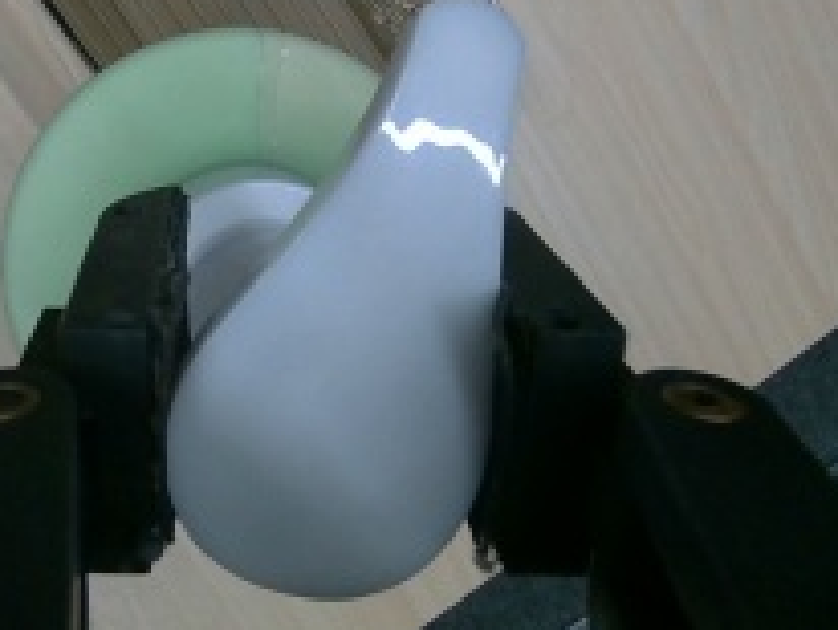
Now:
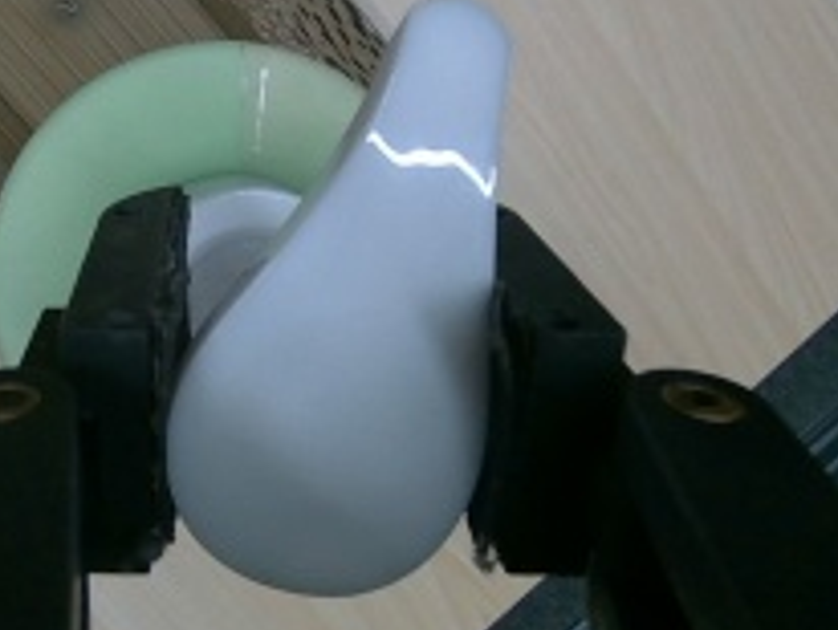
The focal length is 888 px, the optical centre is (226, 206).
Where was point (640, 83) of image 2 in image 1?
[709, 60]
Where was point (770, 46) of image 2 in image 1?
[836, 38]
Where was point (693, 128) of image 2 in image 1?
[755, 107]
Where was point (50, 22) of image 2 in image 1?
out of view
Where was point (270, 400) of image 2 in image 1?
moved
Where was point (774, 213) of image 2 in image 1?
[825, 197]
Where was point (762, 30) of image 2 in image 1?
[830, 22]
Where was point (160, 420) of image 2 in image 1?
on the gripper
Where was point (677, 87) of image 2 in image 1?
[743, 67]
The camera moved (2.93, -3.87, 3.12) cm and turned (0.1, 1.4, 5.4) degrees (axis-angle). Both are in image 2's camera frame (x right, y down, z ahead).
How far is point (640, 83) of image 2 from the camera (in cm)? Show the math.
Same point in image 1: (709, 60)
Lens distortion: small
Without the rotation = (709, 60) rotated by (-0.1, -1.4, -5.4) degrees = (666, 20)
Disparity in y = 20 - 83 = -63 px
Pixels from centre = 20 - 206 = -186 px
Depth = (focal length * move down - pixels from centre * move ahead) / disparity = (888 * (-3.87) - (-186) * 3.12) / (-63) = (-3436.56 - (-580.32)) / (-63) = -2856.24 / (-63) = 45.3 cm
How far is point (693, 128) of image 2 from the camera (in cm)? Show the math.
Same point in image 1: (755, 107)
Lens distortion: small
Without the rotation = (755, 107) rotated by (-0.1, -1.4, -5.4) degrees = (715, 62)
Disparity in y = 62 - 128 = -66 px
Pixels from centre = 62 - 206 = -144 px
Depth = (focal length * move down - pixels from centre * move ahead) / disparity = (888 * (-3.87) - (-144) * 3.12) / (-66) = (-3436.56 - (-449.28)) / (-66) = -2987.28 / (-66) = 45.3 cm
